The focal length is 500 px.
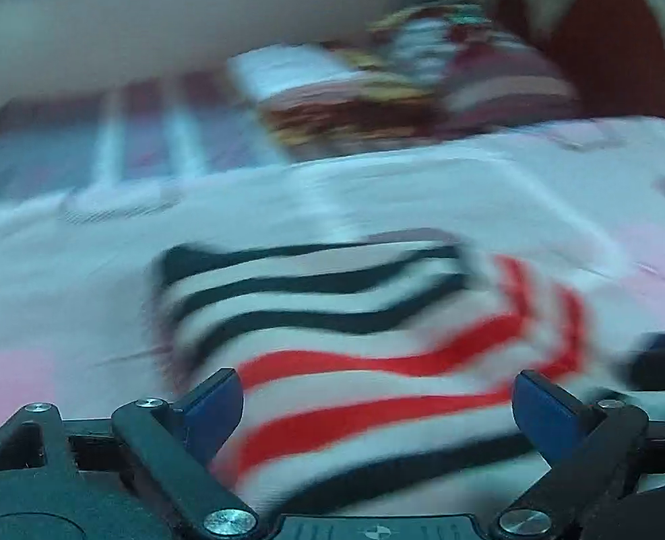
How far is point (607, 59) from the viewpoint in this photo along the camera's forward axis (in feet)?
4.656

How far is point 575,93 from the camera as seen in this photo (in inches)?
62.32

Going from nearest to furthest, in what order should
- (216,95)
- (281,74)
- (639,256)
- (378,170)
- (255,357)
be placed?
(255,357) < (639,256) < (378,170) < (281,74) < (216,95)

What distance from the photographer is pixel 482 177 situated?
1.709 ft

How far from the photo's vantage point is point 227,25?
1.663 meters

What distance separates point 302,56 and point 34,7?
987 millimetres

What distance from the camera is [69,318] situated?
30.8 cm

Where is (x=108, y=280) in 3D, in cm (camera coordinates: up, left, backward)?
(-0.9, 16.5, -34.3)

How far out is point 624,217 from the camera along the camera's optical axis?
1.539 feet

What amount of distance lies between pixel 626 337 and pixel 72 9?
1825 mm

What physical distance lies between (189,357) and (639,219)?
0.468 meters

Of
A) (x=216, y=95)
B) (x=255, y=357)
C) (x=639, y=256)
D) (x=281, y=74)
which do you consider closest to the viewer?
(x=255, y=357)

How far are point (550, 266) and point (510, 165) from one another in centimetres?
19.1

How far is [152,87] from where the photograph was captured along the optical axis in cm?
162.5

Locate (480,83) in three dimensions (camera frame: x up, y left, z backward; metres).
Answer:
(0.549, -0.429, -1.353)

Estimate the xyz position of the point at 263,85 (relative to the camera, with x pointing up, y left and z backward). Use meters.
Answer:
(0.505, 0.196, -1.307)

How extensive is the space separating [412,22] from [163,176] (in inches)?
41.30

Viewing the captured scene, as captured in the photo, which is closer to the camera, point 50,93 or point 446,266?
point 446,266

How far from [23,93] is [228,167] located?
995 millimetres

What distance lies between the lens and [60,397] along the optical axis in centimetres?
25.2

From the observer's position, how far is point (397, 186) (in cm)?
49.2

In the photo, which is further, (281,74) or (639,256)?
(281,74)

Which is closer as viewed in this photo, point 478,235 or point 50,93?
point 478,235
